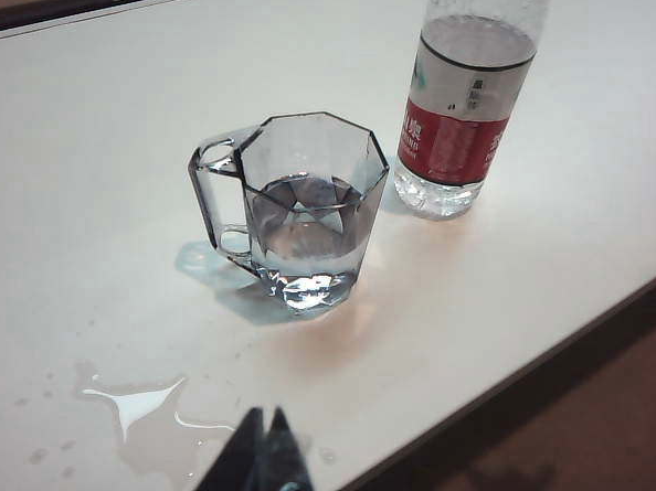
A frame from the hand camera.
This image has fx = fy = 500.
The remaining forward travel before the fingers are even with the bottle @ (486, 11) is 24 cm.
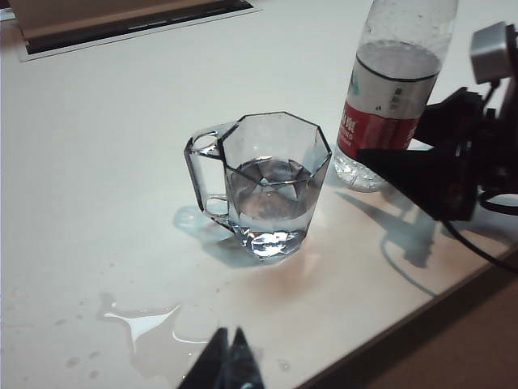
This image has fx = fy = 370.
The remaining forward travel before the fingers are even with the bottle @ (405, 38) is 24 cm.
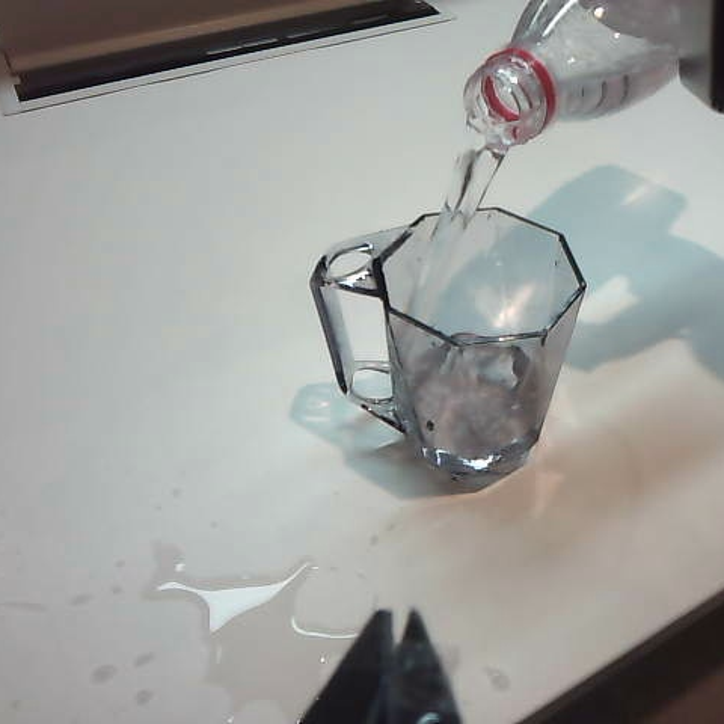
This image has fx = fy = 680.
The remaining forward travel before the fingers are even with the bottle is 21 cm.
